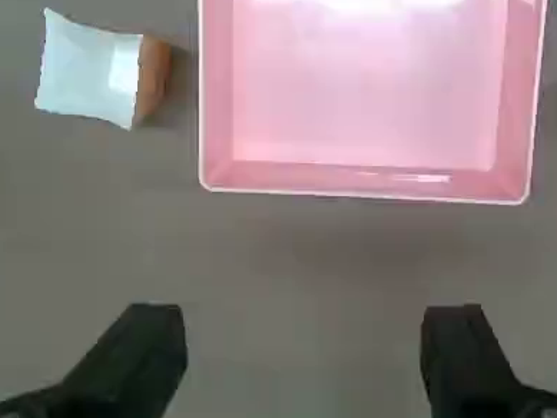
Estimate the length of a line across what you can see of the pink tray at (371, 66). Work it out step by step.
Actual size ~ 32.3 cm
Edge pixels: (201, 63), (537, 76)
Size in pixels = sqrt((537 - 201)**2 + (76 - 63)**2) = 336 px
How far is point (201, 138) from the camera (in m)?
0.54
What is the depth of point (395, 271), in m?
0.66
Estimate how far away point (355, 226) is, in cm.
65.1
